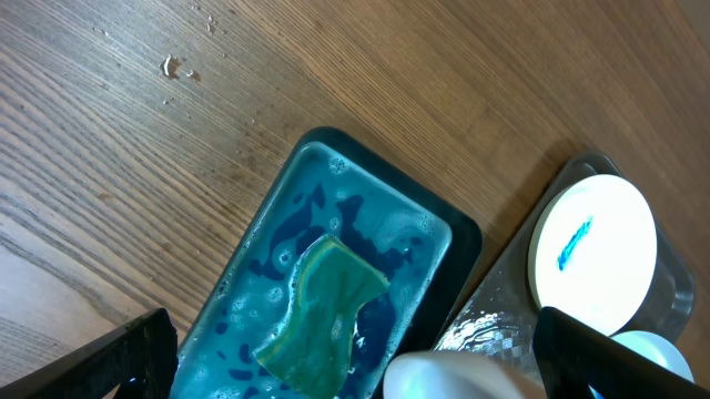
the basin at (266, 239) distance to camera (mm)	292
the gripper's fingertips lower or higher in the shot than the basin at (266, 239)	lower
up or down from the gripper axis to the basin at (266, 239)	down
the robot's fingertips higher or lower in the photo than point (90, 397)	higher
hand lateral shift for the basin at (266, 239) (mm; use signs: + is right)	-72
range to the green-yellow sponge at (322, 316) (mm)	284
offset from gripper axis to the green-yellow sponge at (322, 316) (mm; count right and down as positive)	-26, 135
